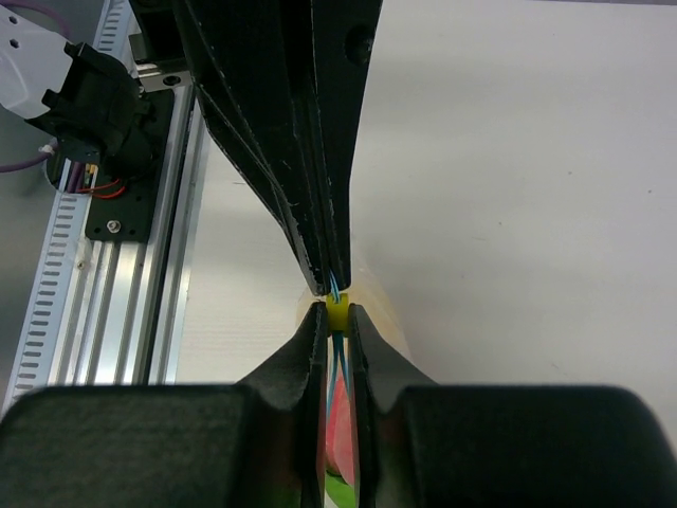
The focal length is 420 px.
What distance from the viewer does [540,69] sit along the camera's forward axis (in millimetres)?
514

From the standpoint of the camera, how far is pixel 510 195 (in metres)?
0.47

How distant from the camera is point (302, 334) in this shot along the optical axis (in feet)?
0.36

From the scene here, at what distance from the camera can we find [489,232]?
461 millimetres

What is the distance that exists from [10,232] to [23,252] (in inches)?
1.28

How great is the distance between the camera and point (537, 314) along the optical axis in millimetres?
439

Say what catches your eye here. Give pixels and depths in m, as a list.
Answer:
- small yellow slider (336, 312): 0.142 m

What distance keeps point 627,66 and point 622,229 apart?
219 mm

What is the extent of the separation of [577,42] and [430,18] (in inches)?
7.47

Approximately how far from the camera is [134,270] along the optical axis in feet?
1.49

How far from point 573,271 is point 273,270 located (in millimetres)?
328

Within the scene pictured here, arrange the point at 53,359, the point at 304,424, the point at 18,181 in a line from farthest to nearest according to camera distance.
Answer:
the point at 18,181, the point at 53,359, the point at 304,424

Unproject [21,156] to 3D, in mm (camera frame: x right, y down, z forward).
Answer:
(-391, -125, 498)

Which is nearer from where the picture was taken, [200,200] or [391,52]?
[200,200]

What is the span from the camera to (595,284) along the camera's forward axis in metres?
0.45

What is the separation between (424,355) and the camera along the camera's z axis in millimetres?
430

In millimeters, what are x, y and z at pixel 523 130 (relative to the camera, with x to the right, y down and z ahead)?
(216, -153, 492)

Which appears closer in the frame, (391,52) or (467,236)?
(467,236)
